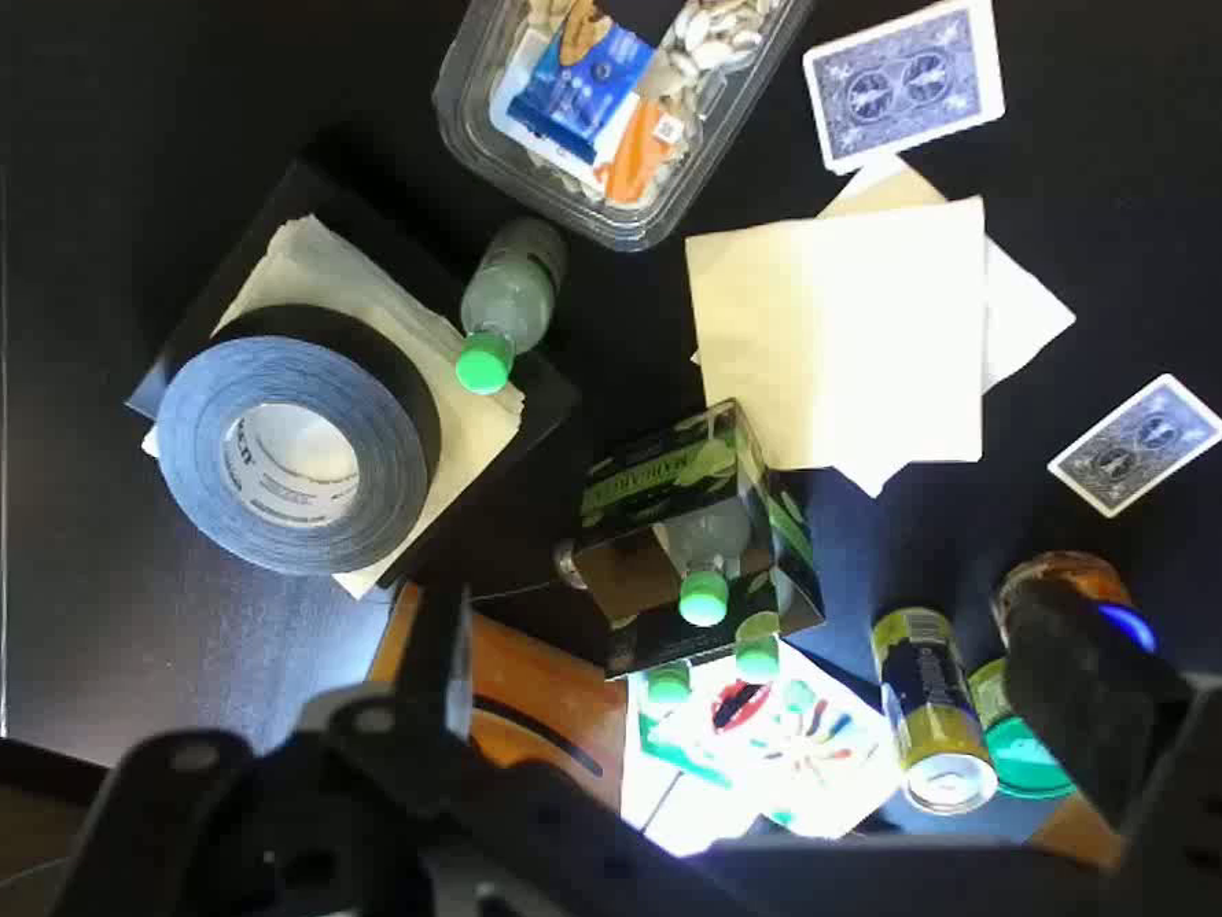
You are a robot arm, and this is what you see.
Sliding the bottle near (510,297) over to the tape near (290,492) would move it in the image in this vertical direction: down.
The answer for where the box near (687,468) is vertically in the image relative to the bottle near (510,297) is down.
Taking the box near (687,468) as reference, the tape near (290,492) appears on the left side in the photo.
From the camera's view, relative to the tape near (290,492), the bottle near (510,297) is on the right.
